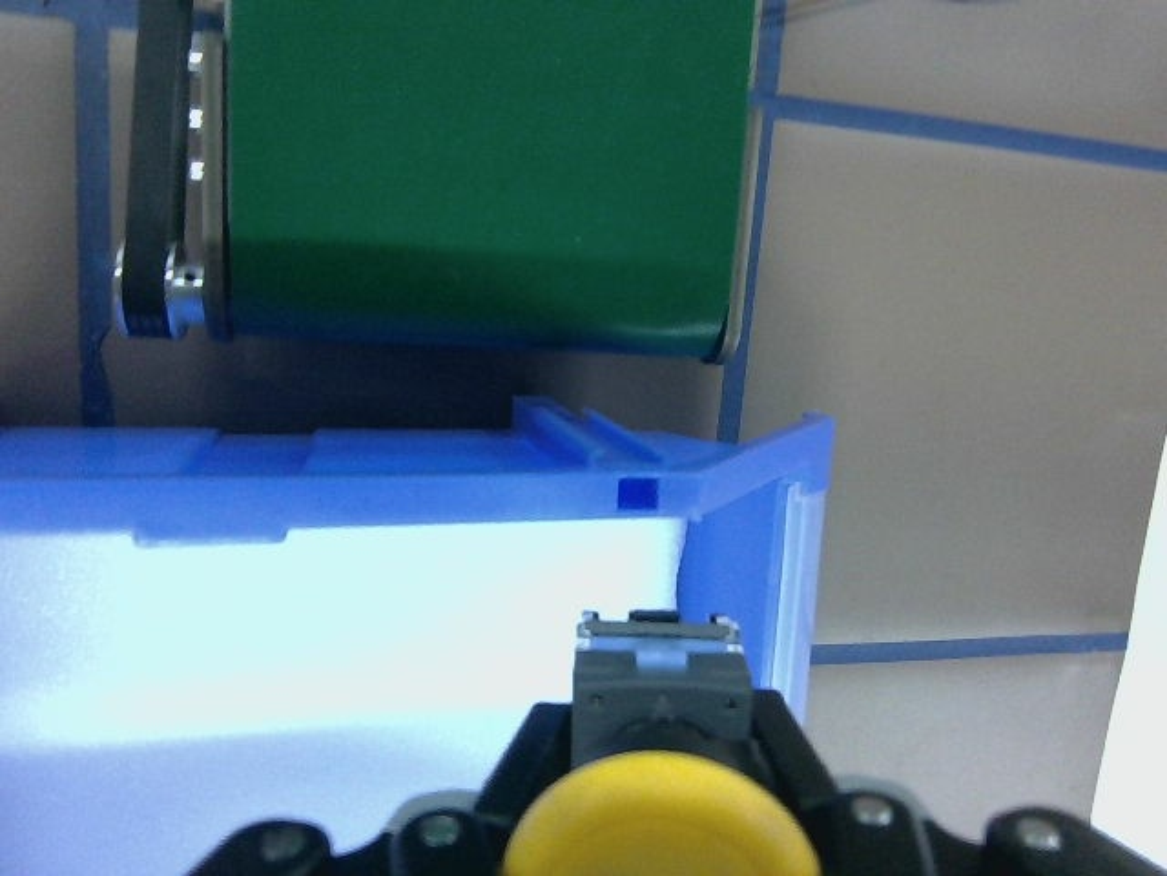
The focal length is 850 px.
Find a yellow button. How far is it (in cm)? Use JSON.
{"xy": [642, 813], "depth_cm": 11.3}
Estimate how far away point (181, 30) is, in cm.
23.2
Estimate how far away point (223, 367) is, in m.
0.300
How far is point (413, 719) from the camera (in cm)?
32.7
